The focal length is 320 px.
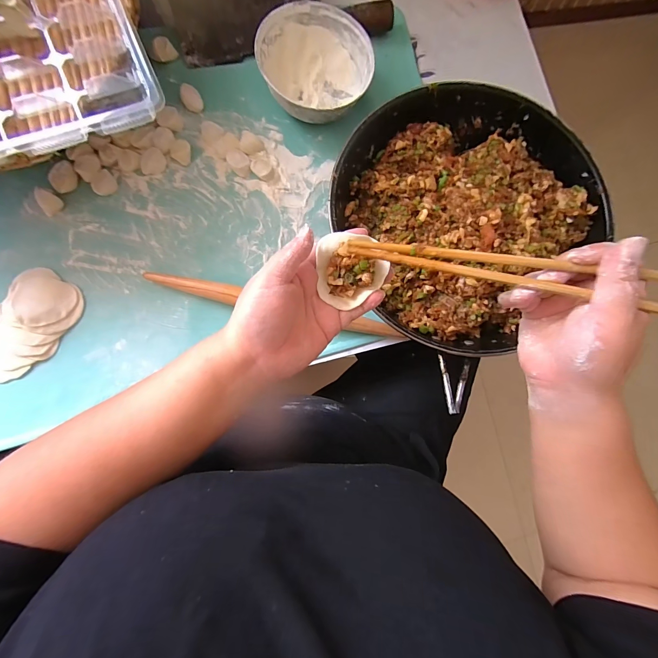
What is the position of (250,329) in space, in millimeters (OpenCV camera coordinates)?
(-53, 1, 216)

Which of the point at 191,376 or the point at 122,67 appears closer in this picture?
the point at 191,376

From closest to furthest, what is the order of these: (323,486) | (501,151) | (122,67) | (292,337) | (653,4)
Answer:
(323,486) → (292,337) → (122,67) → (501,151) → (653,4)

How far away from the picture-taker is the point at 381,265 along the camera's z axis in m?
0.261

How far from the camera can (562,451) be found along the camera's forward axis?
24.7 cm

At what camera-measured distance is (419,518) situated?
197 millimetres

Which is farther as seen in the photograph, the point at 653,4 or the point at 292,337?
the point at 653,4

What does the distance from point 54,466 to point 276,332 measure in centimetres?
15.9

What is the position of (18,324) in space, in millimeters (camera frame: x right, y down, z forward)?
(-346, -5, 355)

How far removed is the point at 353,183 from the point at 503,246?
18.4 centimetres

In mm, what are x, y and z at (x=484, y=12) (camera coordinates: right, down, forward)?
(247, -501, 497)

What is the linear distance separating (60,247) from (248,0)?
41.0 cm

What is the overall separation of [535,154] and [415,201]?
17.5 centimetres

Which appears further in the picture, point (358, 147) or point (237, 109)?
point (237, 109)

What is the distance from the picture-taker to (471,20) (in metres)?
0.493

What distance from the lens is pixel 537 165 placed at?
375 mm

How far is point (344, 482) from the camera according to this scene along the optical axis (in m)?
0.216

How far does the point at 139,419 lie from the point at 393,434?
29.2 cm

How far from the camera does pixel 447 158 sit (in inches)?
15.09

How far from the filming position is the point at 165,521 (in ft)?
0.571

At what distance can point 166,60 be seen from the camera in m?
0.435

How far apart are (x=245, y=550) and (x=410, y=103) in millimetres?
455

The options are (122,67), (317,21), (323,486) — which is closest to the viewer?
(323,486)
